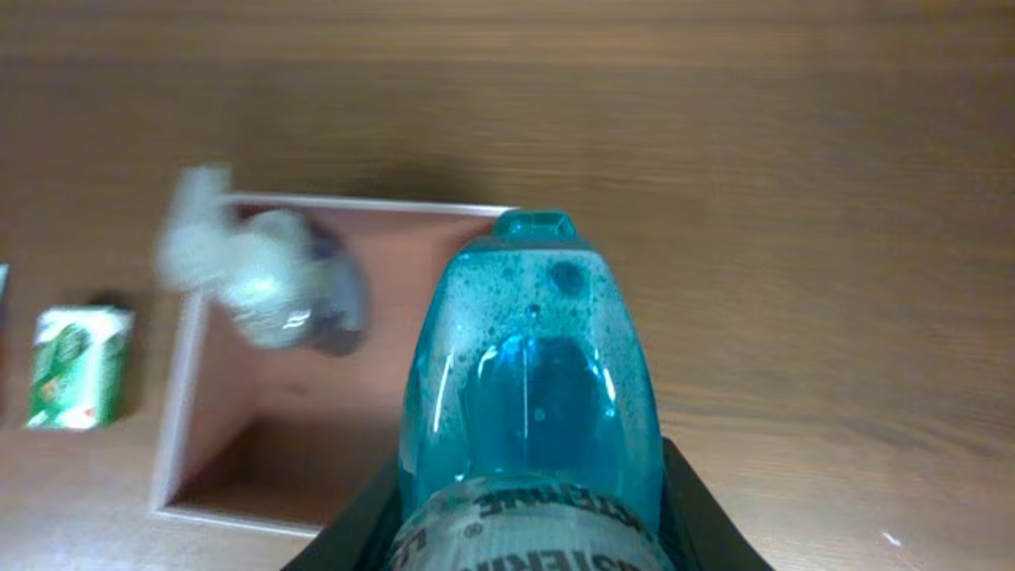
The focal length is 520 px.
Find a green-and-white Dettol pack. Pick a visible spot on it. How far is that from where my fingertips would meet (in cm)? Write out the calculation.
Where the fingertips would meet: pixel (501, 473), depth ~ 9.5 cm
Green-and-white Dettol pack: pixel (83, 333), depth ~ 38.2 cm
Ahead = object depth - fingertip depth = 38.2 - 9.5 = 28.7 cm
Right of the fingertips ~ -31.4 cm
Down from the fingertips ~ 0.2 cm
Straight-line distance = sqrt(ahead**2 + right**2 + down**2) = sqrt(28.7**2 + (-31.4)**2 + 0.2**2) = 42.5 cm
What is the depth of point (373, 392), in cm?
38.2
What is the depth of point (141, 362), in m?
0.405
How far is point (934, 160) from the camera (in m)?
0.372
